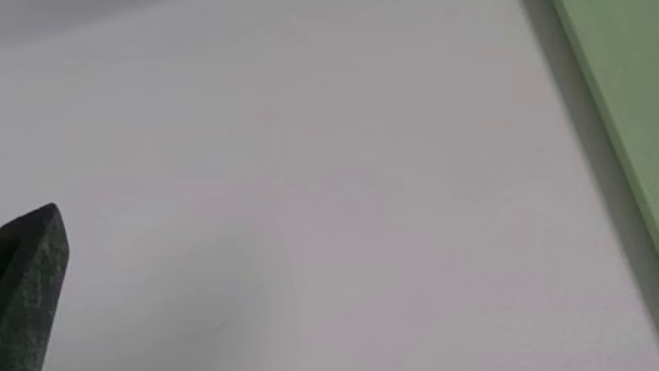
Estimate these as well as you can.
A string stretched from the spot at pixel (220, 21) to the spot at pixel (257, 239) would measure 0.084 m.
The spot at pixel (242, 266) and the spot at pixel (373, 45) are 0.094 m apart.
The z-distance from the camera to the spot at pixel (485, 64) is 0.303 m.
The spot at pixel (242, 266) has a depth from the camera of 0.282 m.
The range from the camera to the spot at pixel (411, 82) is 0.301 m.
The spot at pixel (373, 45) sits 0.306 m from the camera.
